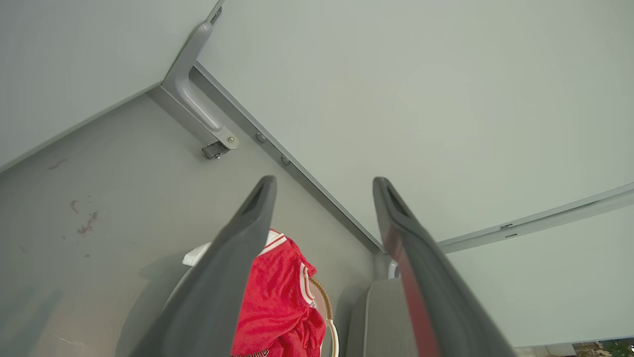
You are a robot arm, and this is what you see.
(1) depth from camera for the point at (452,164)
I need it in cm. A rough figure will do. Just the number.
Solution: 65
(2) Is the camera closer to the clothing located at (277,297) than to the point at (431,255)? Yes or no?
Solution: no
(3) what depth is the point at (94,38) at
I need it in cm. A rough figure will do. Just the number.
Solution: 25
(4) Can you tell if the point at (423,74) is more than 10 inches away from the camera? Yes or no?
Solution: yes
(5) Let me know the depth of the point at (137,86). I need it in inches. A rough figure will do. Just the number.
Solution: 17
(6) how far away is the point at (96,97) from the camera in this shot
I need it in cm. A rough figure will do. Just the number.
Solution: 35
